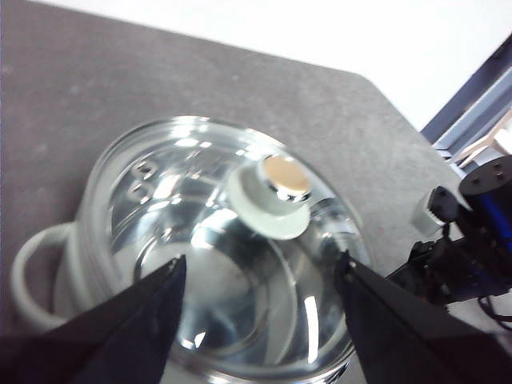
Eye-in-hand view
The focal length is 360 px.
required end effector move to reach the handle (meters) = 0.120 to the left; 0.062 down; 0.046 forward
